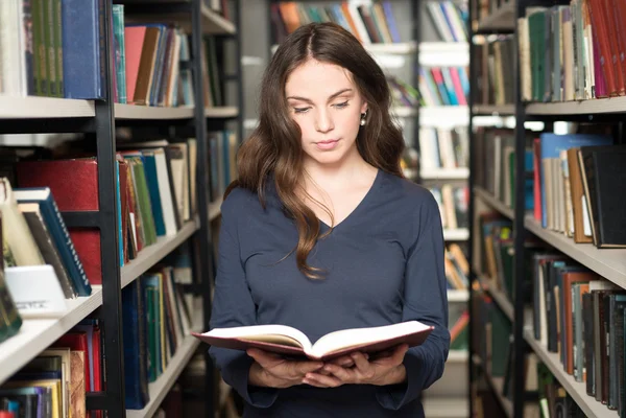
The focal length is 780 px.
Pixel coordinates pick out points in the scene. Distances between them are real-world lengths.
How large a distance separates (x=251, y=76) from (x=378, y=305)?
3379 millimetres

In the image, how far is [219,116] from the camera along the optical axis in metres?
3.68

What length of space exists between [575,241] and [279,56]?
0.95 meters

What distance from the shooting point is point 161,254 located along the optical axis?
2.19 meters

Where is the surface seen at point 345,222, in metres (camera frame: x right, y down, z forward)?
(0.07, 0.03, 1.67)

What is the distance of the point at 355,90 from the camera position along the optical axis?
5.51 feet

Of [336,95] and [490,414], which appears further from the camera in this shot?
[490,414]

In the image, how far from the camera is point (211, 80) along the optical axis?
3.58 metres

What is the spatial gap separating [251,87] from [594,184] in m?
3.15

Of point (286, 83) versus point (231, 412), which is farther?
point (231, 412)

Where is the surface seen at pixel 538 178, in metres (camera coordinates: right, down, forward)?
(0.73, -0.10, 2.52)

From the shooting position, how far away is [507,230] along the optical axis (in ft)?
11.0

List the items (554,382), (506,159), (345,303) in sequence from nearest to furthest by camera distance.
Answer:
1. (345,303)
2. (554,382)
3. (506,159)

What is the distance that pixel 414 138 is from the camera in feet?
15.0

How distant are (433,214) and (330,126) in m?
0.29

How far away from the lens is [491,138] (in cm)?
353

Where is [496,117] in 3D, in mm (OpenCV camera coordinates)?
(1140, -568, 4879)

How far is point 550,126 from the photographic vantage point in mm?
2732

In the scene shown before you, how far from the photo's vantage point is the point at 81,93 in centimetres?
151

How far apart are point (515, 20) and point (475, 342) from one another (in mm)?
1796

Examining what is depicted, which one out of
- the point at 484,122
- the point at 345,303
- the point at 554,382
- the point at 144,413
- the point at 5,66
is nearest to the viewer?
the point at 5,66

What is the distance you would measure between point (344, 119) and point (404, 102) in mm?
2956

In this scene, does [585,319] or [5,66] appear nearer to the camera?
[5,66]
